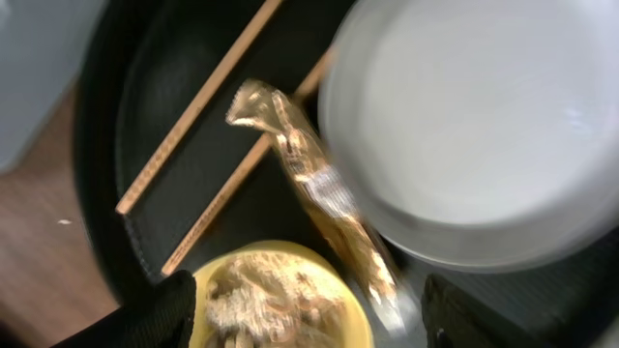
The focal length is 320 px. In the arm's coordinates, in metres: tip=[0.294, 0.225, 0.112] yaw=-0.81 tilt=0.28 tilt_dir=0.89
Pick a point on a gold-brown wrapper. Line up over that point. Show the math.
Gold-brown wrapper: pixel (309, 184)
Going straight down, the gripper lands at: (313, 207)
Error right in the image ≈ -0.001 m
Error up in the image ≈ 0.016 m
Image right, in the arm's axes = (cos(yaw), sin(yaw)) = (cos(-0.81), sin(-0.81)) = (0.689, -0.724)
Image up, in the arm's axes = (-sin(yaw), cos(yaw)) = (0.724, 0.689)
Move = error right × image right + error up × image up = -0.001 × (0.689, -0.724) + 0.016 × (0.724, 0.689) = (0.011, 0.012) m
New position = tip + move = (0.294, 0.225) + (0.011, 0.012) = (0.305, 0.237) m
Length of the move = √(0.011² + 0.012²) = 0.016 m
Already lined up (within 0.02 m)? 0.016 < 0.02, so yes
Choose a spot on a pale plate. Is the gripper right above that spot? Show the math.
Pale plate: pixel (475, 126)
Going straight down, the gripper lands at: (313, 207)
Error right in the image ≈ 0.101 m
Error up in the image ≈ 0.049 m
Image right, in the arm's axes = (cos(yaw), sin(yaw)) = (cos(-0.81), sin(-0.81)) = (0.689, -0.724)
Image up, in the arm's axes = (-sin(yaw), cos(yaw)) = (0.724, 0.689)
Move = error right × image right + error up × image up = 0.101 × (0.689, -0.724) + 0.049 × (0.724, 0.689) = (0.105, -0.039) m
New position = tip + move = (0.294, 0.225) + (0.105, -0.039) = (0.399, 0.186) m
Length of the move = √(0.105² + (-0.039)²) = 0.112 m
Lined up (within 0.02 m)? 0.112 ≥ 0.02, so no
